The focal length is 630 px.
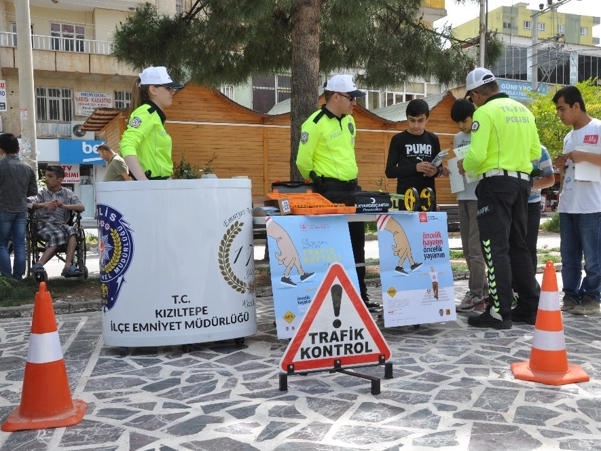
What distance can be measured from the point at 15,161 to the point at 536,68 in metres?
35.9

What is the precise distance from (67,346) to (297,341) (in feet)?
7.88

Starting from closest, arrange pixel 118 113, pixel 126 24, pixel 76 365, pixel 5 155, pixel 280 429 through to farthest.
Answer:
pixel 280 429 < pixel 76 365 < pixel 5 155 < pixel 126 24 < pixel 118 113

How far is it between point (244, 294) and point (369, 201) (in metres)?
1.27

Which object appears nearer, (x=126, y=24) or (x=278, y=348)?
(x=278, y=348)

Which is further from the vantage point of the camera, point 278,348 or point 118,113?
point 118,113

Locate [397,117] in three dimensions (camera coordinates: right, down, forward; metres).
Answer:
(3.64, -4.03, 23.67)

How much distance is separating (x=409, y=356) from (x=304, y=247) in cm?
114

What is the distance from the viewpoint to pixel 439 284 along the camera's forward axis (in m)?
5.44

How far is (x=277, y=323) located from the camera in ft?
15.5

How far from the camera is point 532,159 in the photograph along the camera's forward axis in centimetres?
588

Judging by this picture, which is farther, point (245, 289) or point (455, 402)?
point (245, 289)

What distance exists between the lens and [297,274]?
4853 mm

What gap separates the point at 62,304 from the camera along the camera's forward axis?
23.3 feet

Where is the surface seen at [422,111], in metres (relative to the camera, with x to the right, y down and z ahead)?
(1.19, -1.11, 6.17)

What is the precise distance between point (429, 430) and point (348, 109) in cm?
319

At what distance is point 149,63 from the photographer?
10389 millimetres

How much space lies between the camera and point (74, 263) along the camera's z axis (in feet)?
28.3

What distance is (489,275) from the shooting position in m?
5.45

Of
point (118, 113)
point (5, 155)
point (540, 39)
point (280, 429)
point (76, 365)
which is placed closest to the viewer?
point (280, 429)

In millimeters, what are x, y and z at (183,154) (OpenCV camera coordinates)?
(-3300, -2006, 17983)

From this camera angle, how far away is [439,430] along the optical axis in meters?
3.22

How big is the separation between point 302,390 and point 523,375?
4.70 feet
